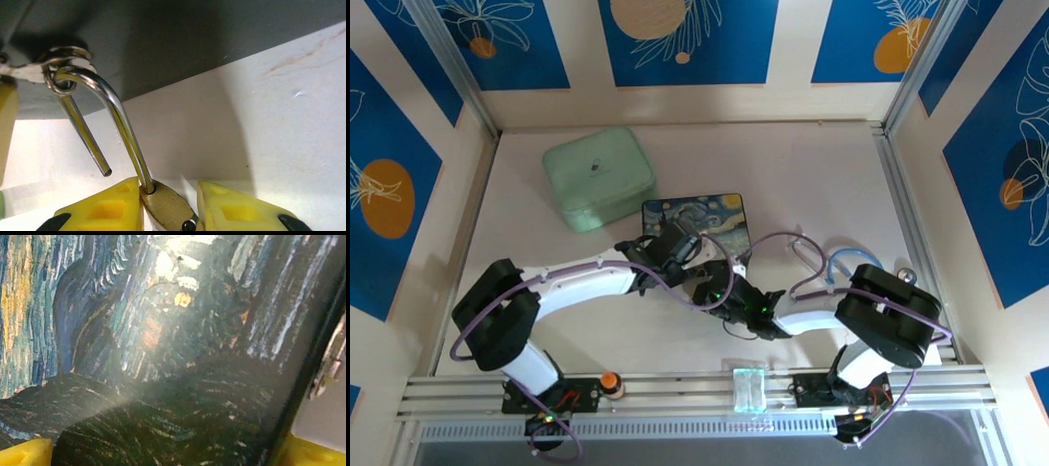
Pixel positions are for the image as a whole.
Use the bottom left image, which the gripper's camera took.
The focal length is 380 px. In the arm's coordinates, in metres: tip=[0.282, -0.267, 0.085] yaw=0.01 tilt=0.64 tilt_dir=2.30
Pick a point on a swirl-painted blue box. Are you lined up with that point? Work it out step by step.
Swirl-painted blue box: at (90, 281)
Spot straight below the gripper: (163, 459)
Gap right in the picture: about -0.010 m
Gap up in the picture: about 0.043 m
Picture right, in the arm's axes = (cos(yaw), sin(yaw)) = (cos(0.01), sin(0.01)) = (1.000, 0.010)
Picture up, in the arm's axes = (-sin(yaw), cos(yaw)) = (-0.010, 1.000)
Move = gap right * picture right + gap up * picture up = -0.010 * (1.000, 0.010) + 0.043 * (-0.010, 1.000) = (-0.010, 0.043) m
Goal = tip + move = (0.282, -0.267) + (-0.010, 0.043) = (0.272, -0.224) m
Distance to move = sqrt((-0.010)^2 + 0.043^2) = 0.044 m
Lined up (within 0.02 m)? 0.044 >= 0.02, so no
